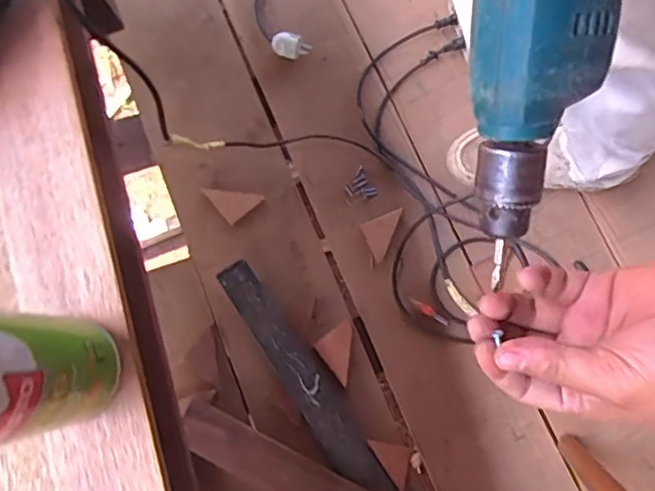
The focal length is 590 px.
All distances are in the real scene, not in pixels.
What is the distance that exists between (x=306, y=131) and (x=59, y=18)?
20.35 inches

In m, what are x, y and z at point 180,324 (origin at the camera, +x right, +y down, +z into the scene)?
(-0.223, 0.120, 0.896)

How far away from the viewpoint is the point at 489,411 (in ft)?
2.821

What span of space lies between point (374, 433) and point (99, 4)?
2.085 feet

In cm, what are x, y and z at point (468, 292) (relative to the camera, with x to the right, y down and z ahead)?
(20.9, 6.9, 87.6)

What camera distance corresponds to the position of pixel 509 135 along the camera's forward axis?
0.275 metres

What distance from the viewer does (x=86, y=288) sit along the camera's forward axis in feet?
1.246

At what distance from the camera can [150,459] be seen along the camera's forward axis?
36.5cm

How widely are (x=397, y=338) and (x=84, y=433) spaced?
0.571 metres

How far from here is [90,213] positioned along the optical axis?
38.9 centimetres

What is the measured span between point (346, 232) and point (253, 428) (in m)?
0.315

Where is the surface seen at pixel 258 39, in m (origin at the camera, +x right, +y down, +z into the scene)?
(-0.113, -0.335, 0.964)

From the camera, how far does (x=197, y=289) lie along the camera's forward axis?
35.37 inches

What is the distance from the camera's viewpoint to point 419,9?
37.96 inches

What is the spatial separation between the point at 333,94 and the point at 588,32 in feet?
2.314

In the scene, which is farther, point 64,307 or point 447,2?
point 447,2

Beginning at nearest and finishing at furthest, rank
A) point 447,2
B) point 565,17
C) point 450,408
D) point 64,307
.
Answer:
1. point 565,17
2. point 64,307
3. point 450,408
4. point 447,2

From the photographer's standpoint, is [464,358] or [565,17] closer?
[565,17]

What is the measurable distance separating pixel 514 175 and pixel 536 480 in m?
0.700

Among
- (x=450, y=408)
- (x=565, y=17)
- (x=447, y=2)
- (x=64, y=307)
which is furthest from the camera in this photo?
(x=447, y=2)

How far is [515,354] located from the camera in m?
0.300

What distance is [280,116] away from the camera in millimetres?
913

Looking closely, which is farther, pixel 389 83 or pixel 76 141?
pixel 389 83
